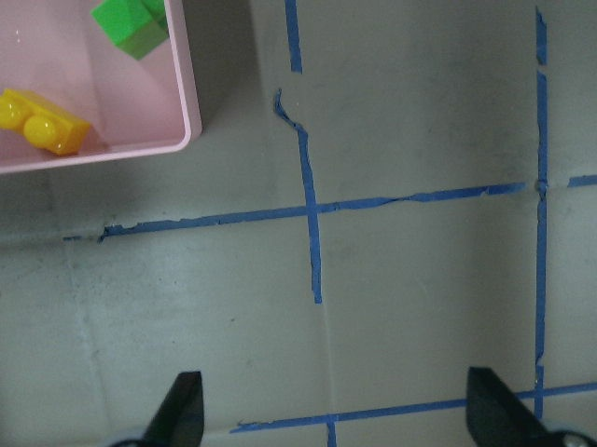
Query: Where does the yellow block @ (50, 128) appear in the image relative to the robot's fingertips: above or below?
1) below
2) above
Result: 2)
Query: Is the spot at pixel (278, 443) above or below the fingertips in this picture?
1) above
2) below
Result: 2)
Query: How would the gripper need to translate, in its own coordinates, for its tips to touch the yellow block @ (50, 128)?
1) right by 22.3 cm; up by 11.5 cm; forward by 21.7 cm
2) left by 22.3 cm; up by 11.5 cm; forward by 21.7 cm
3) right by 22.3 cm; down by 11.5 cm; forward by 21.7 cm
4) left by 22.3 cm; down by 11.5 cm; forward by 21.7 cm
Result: 2)
